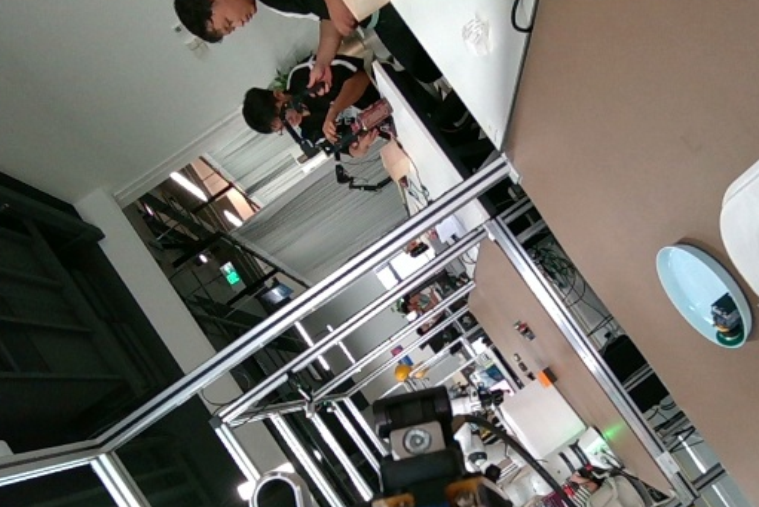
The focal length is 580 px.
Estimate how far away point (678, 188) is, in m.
0.761
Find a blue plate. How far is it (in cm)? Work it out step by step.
Location: (695, 281)
Endpoints: (660, 249), (748, 337)
Span in pixels = sqrt((748 - 660)^2 + (337 - 249)^2) = 124 px
Actual span: about 18.1 cm
Depth = focal length * actual span / span in pixels = 580 * 18.1 / 124 = 84.7 cm
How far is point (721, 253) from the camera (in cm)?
76.6
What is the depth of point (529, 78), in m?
0.953
